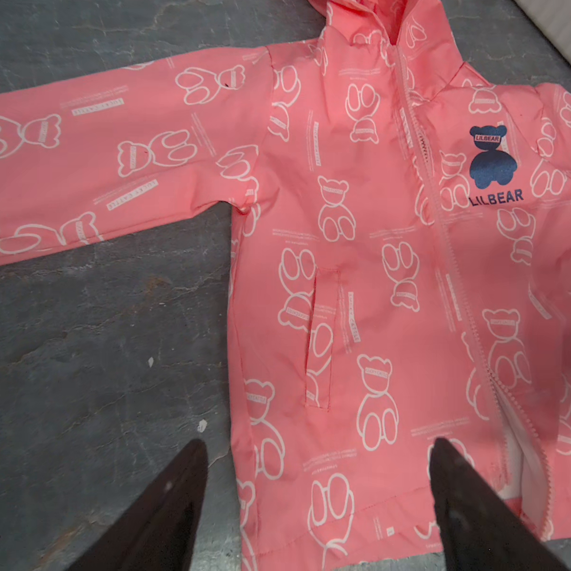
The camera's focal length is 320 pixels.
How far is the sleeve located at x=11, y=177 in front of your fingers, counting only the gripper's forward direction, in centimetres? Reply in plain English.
In the gripper's forward direction, the gap from the tips to the sleeve located at x=11, y=177 measures 19.5 cm.
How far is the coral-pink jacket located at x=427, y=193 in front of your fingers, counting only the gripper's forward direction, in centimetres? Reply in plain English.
In the gripper's forward direction, the gap from the tips to the coral-pink jacket located at x=427, y=193 measures 25.8 cm.
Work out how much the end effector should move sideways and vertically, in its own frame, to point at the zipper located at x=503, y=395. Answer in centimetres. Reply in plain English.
Aligning the claw with the zipper located at x=503, y=395 in the end effector's frame takes 16.3 cm to the right and 11.9 cm down.
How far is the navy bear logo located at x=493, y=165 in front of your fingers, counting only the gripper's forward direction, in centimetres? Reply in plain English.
In the gripper's forward direction, the gap from the tips to the navy bear logo located at x=493, y=165 measures 29.2 cm.
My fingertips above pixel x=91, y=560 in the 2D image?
Yep.
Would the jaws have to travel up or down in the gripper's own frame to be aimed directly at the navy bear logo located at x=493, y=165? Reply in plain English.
To aim directly at the navy bear logo located at x=493, y=165, the end effector must shift, in its own frame, up.
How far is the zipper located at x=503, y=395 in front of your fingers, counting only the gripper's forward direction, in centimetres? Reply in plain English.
In the gripper's forward direction, the gap from the tips to the zipper located at x=503, y=395 measures 14.0 cm.
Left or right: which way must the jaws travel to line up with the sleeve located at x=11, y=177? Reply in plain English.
With the gripper as reference, the sleeve located at x=11, y=177 sits to the left.
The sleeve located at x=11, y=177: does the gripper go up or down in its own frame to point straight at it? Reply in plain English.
To aim directly at the sleeve located at x=11, y=177, the end effector must shift, in its own frame, up.
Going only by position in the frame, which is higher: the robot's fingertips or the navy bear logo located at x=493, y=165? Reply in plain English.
In the frame, the navy bear logo located at x=493, y=165 appears higher than the robot's fingertips.
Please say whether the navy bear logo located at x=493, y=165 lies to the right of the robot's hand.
Yep
